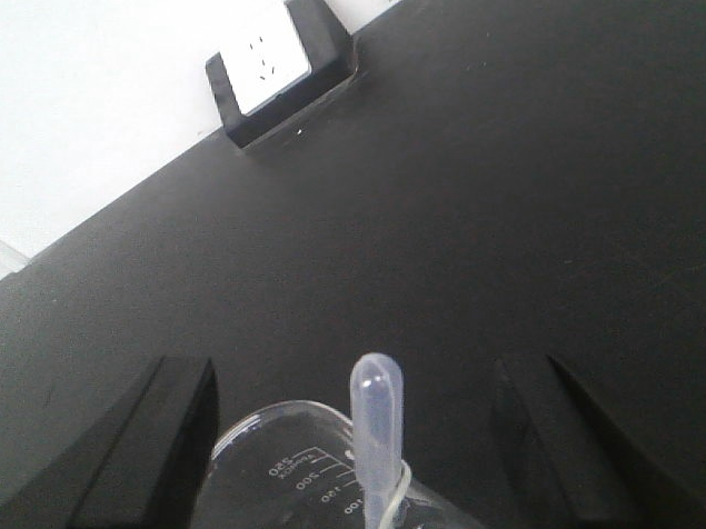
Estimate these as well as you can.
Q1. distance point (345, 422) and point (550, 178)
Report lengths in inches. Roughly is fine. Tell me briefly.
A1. Estimated: 7 in.

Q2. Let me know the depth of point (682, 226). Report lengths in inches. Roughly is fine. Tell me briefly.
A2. Around 9 in.

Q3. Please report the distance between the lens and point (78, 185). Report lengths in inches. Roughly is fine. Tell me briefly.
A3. 27 in from the camera.

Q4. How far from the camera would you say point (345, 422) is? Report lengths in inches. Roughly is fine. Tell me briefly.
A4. Somewhere near 6 in.

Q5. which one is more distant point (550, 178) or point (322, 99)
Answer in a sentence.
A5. I think point (322, 99).

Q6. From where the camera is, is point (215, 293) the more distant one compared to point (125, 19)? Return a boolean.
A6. False

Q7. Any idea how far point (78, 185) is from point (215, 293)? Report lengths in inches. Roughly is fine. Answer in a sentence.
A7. It's about 15 in.

